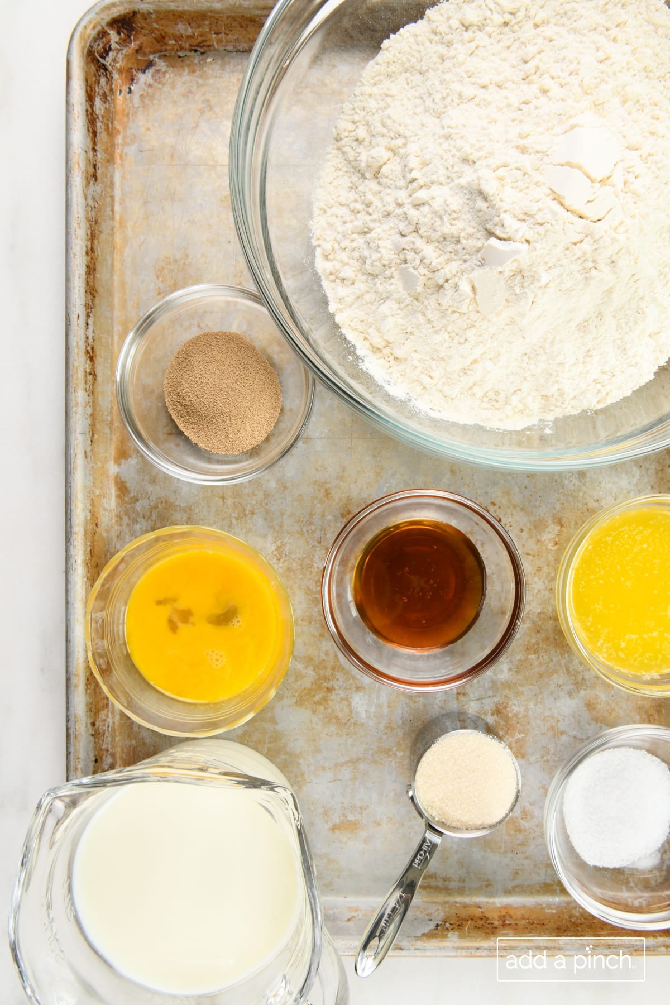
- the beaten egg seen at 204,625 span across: 7.9 cm
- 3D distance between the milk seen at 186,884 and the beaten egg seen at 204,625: 12.1 cm
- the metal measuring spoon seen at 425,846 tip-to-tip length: 13.2 cm
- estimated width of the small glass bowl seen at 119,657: 10.2 cm
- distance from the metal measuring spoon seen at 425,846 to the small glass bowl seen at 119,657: 17.4 cm
